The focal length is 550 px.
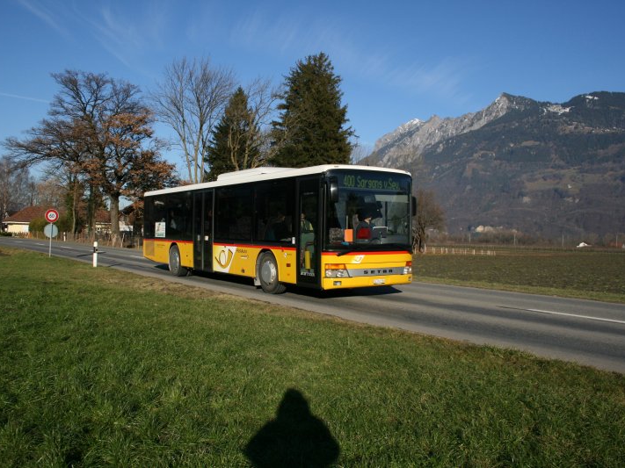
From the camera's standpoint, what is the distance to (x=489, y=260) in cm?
4975

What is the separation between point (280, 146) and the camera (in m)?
45.3

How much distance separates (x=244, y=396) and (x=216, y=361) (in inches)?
48.8

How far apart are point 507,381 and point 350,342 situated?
2230 millimetres

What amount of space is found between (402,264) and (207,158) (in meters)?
44.5

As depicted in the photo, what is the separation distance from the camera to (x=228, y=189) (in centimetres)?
1665

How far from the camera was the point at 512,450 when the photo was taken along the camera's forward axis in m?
3.99

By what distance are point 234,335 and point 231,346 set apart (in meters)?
0.72

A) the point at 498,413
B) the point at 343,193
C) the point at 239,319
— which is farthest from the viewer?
the point at 343,193

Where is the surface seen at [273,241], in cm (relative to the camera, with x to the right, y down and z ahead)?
(-101, 20, 1433)

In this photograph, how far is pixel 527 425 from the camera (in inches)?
175

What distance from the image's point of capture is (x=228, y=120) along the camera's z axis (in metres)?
45.5

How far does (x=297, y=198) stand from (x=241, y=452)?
9.89 meters

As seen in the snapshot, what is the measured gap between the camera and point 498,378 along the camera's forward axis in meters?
5.80

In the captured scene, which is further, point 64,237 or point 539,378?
point 64,237

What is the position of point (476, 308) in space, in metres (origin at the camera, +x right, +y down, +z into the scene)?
(3.71, 1.69, 12.55)

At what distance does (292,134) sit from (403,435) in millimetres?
43350

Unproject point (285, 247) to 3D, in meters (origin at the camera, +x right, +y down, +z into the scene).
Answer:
(-0.68, 0.33, 13.82)

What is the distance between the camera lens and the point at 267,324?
870 centimetres

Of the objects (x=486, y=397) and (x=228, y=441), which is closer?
(x=228, y=441)

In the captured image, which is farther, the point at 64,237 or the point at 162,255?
the point at 64,237

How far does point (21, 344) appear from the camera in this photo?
6.52 m

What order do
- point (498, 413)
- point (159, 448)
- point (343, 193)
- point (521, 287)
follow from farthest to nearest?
point (521, 287)
point (343, 193)
point (498, 413)
point (159, 448)
